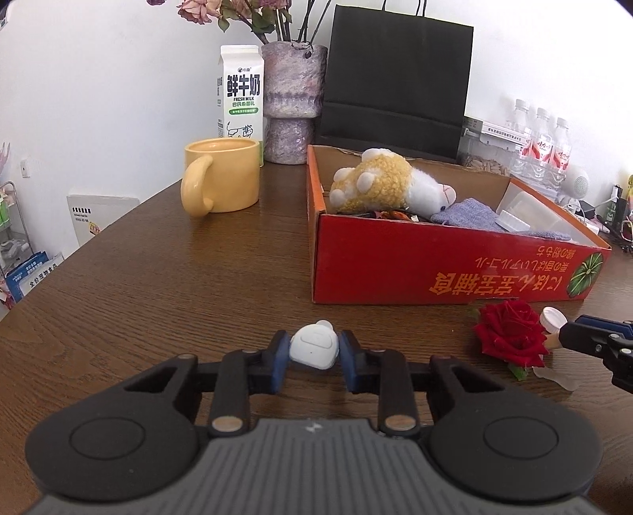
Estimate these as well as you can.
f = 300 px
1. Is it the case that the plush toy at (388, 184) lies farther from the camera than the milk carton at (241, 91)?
No.
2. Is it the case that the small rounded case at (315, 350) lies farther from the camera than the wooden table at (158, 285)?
No.
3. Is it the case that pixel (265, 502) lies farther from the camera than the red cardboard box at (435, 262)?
No.
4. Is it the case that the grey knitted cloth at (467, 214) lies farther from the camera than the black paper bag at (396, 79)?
No.
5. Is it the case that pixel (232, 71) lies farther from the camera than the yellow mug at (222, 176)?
Yes.
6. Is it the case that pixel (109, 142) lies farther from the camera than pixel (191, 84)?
Yes.
